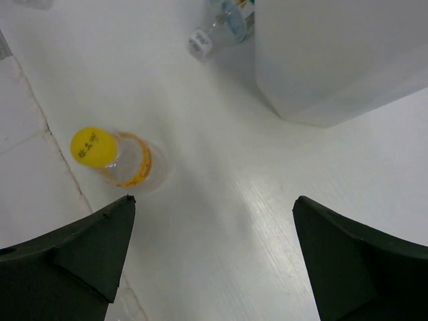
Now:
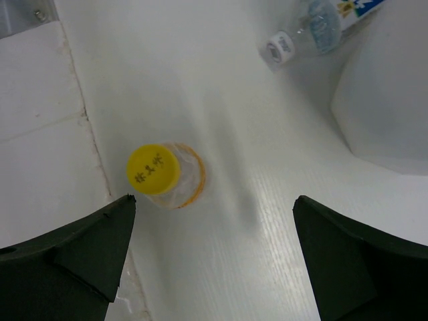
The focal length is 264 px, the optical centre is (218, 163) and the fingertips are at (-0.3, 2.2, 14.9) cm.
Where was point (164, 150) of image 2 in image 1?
[99, 130]
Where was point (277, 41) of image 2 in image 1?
[195, 37]
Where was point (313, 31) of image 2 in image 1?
[230, 24]
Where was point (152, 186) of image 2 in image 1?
[93, 159]
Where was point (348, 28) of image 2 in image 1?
[249, 15]
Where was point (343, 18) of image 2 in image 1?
[242, 8]
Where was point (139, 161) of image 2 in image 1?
[79, 140]
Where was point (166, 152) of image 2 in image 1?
[101, 131]
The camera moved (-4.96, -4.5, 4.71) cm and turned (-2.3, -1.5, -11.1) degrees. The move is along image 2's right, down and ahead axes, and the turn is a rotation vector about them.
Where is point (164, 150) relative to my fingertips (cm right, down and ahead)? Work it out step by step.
Same point in image 1: (99, 130)
Lens distortion: small
Corrected for the turn = (99, 130) rotated by (2.3, 1.5, 11.1) degrees = (116, 98)
Parallax in y = 98 - 150 = -52 px
Pixels from centre = 98 - 163 = -65 px
Depth = (focal length · move down - pixels from centre · move ahead) / parallax = (264 · (-4.5) - (-65) · 4.71) / (-52) = (-1188 - (-306.15)) / (-52) = -881.85 / (-52) = 17.0 cm
Right of the camera = (x - centre x) · depth / focal length = (164 - 218) · 17.0 / 264 = -3.5 cm
Down from the camera = (y - centre y) · depth / focal length = (150 - 163) · 17.0 / 264 = -0.8 cm
Offset = (right, down, depth) - fingertips = (-3.5, -0.8, 17.0) - (-0.3, 2.2, 14.9) = (-3.2, -3.0, 2.1) cm
Is that point where the fingertips would close? no
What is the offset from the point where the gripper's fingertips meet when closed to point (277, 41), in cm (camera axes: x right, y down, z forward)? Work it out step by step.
Same point in image 1: (195, 37)
Lens distortion: small
Corrected for the turn = (195, 37) rotated by (2.3, 1.5, 11.1) degrees = (228, 22)
Parallax in x = 228 - 277 = -49 px
Pixels from centre = 228 - 218 = 10 px
Depth = (focal length · move right - pixels from centre · move ahead) / parallax = (264 · (-4.96) - 10 · 4.71) / (-49) = (-1309.44 - 47.1) / (-49) = -1356.54 / (-49) = 27.7 cm
Right of the camera ≈ 6.3 cm
Down from the camera ≈ -13.0 cm
Offset = (right, down, depth) - fingertips = (6.3, -13.0, 27.7) - (-0.3, 2.2, 14.9) = (6.6, -15.2, 12.8) cm
Is that point where the fingertips would close? no
